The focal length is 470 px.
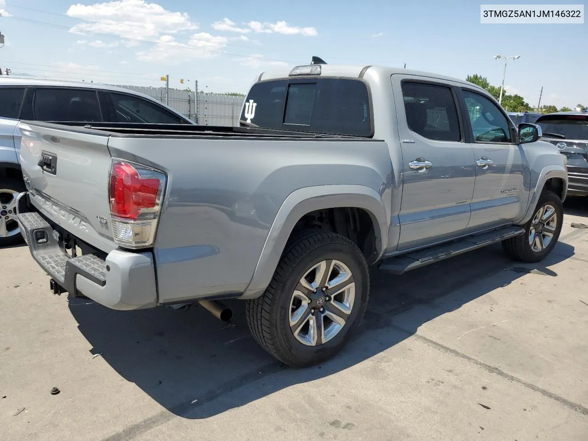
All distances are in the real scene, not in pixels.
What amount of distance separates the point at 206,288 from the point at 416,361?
1.63m

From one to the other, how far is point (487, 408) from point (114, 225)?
232 cm

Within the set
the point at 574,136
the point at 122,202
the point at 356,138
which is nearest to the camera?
the point at 122,202

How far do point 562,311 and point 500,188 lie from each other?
4.13ft

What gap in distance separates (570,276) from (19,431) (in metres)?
5.39

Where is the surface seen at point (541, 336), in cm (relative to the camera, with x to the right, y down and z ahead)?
(198, 93, 373)

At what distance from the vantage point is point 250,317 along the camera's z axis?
287cm

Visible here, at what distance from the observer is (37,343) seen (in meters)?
3.21

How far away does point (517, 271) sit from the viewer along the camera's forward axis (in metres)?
5.34

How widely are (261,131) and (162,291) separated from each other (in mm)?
2347

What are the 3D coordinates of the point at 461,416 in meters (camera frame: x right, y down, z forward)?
(0.95, 1.12, 2.65)

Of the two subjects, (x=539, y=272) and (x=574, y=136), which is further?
(x=574, y=136)

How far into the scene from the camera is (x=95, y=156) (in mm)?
2342

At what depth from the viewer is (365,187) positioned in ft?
10.2

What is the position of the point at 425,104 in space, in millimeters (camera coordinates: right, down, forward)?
(1076, -952, 3812)

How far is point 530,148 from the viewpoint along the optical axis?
4977 mm

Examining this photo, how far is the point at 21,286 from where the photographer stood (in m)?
4.15

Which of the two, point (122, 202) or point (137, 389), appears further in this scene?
point (137, 389)

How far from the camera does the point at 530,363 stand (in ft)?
10.8

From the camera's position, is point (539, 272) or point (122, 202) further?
point (539, 272)

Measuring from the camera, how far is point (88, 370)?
293 centimetres

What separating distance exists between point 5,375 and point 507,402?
3.05 meters

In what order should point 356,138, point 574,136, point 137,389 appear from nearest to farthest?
point 137,389 → point 356,138 → point 574,136
